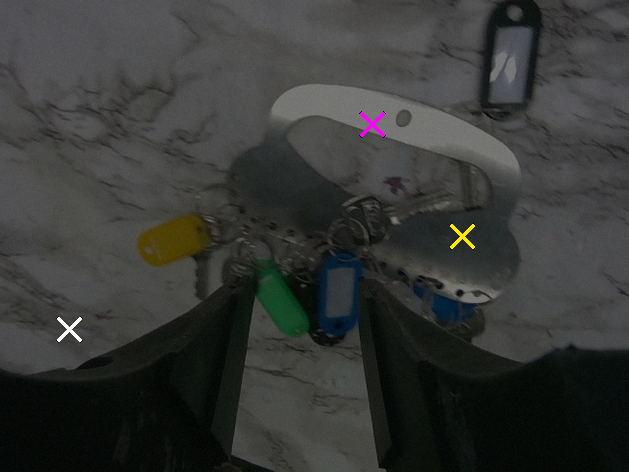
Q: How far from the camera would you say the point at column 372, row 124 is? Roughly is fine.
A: approx. 183 millimetres
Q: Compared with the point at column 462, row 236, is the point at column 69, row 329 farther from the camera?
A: yes
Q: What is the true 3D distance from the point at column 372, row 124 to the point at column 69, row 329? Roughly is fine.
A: approx. 236 millimetres
